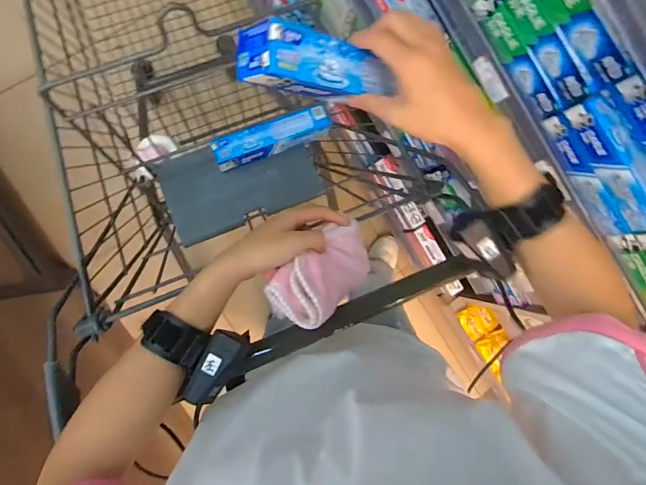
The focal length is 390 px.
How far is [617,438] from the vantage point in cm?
23.6

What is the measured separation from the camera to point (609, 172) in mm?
548

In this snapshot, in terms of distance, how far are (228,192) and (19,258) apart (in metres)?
0.679

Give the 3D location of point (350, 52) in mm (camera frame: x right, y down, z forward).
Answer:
(23, -164, 337)

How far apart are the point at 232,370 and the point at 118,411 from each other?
99 millimetres

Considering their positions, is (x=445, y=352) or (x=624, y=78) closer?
(x=624, y=78)

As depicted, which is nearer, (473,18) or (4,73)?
(473,18)

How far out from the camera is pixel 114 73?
2.870 feet

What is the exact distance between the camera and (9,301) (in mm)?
828

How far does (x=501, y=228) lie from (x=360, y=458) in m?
0.222

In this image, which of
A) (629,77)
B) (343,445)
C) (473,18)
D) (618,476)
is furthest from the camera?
(473,18)

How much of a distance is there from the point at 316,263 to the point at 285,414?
145 millimetres

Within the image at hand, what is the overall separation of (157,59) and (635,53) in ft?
2.937

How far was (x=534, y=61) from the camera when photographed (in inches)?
21.85

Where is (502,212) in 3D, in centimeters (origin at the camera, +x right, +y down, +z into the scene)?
(15.9, -2.7, 34.5)

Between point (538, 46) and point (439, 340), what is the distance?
1.110 metres

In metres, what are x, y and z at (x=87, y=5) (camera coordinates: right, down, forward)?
(-0.510, -0.514, 0.847)

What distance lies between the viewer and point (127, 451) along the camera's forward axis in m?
0.336

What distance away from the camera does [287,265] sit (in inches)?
15.60

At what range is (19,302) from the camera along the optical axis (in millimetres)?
849

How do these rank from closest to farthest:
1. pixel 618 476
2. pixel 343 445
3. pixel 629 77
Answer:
pixel 618 476
pixel 343 445
pixel 629 77

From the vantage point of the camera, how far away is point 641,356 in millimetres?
300

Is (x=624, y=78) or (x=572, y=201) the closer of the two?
(x=624, y=78)
